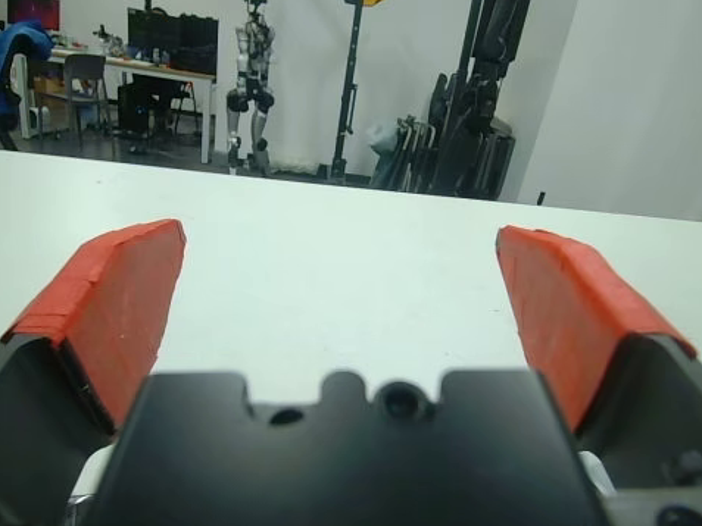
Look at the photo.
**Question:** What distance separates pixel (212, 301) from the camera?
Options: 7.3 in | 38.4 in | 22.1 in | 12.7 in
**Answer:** 12.7 in

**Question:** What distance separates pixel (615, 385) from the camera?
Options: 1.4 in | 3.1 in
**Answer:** 3.1 in

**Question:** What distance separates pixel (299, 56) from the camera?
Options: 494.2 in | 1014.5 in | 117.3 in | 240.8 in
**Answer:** 117.3 in

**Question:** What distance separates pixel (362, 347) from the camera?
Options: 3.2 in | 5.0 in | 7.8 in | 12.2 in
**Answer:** 12.2 in

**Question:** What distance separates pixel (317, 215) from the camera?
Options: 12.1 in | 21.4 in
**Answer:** 21.4 in

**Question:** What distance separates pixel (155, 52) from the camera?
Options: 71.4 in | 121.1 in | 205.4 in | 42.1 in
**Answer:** 121.1 in

